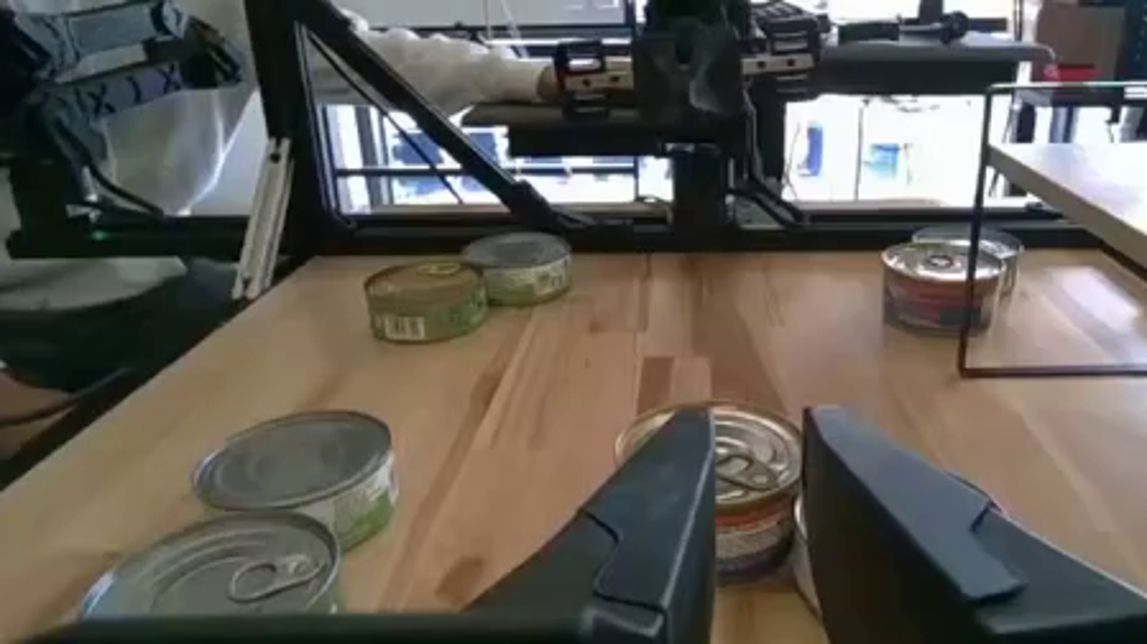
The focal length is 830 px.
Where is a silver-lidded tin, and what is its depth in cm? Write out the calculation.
Location: (251, 563)
Edges: (118, 566), (337, 563)
Size in pixels = sqrt((337 - 118)^2 + (566 - 563)^2) = 219 px
Real size ≈ 8.4 cm
Distance from the camera = focal length * real size / size in pixels = 830 * 8.4 / 219 = 31.8 cm
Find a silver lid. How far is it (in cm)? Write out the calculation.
Location: (524, 249)
Edges: (463, 250), (568, 250)
Size in pixels = 568 - 463 = 105 px
Real size ≈ 8.4 cm
Distance from the camera = focal length * real size / size in pixels = 830 * 8.4 / 105 = 66.4 cm
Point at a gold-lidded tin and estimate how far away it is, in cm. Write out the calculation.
Location: (427, 295)
Edges: (369, 305), (486, 297)
Size in pixels = sqrt((486 - 369)^2 + (305 - 297)^2) = 117 px
Real size ≈ 8.0 cm
Distance from the camera = focal length * real size / size in pixels = 830 * 8.0 / 117 = 56.8 cm
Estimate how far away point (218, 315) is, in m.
0.723
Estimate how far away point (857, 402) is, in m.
0.497
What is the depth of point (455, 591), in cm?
34.6
